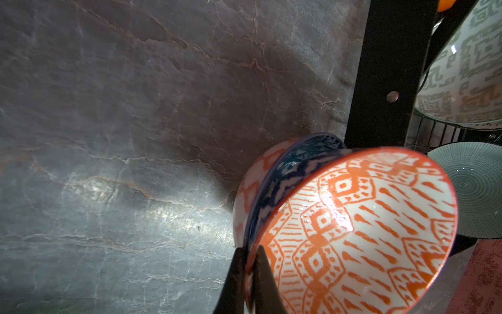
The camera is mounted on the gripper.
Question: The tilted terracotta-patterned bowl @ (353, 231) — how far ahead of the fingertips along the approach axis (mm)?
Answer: To be level with the tilted terracotta-patterned bowl @ (353, 231), the gripper must still advance 41 mm.

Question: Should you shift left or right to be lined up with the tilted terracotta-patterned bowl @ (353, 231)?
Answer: To grasp the tilted terracotta-patterned bowl @ (353, 231), the jaws have to slide right.

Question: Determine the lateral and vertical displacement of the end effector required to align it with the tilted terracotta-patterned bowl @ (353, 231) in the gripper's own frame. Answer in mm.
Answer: The alignment correction needed for the tilted terracotta-patterned bowl @ (353, 231) in the end effector's frame is 87 mm to the right and 30 mm down.

